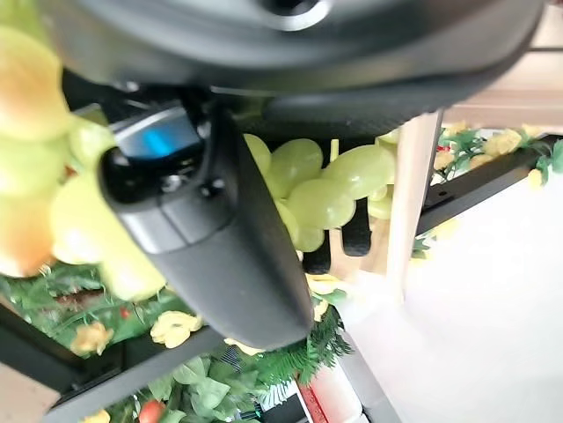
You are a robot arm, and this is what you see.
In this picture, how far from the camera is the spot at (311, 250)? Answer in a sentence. From where the picture was taken, the spot at (311, 250) is about 12 cm away.
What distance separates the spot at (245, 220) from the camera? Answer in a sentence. The camera is separated from the spot at (245, 220) by 6 cm.
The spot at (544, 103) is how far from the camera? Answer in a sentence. The spot at (544, 103) appears at a camera distance of 35 cm.
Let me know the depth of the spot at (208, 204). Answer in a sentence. The spot at (208, 204) has a depth from the camera of 5 cm.
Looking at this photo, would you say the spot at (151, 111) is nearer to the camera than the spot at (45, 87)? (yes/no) Yes.
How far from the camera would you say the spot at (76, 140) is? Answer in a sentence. The depth of the spot at (76, 140) is 7 cm.
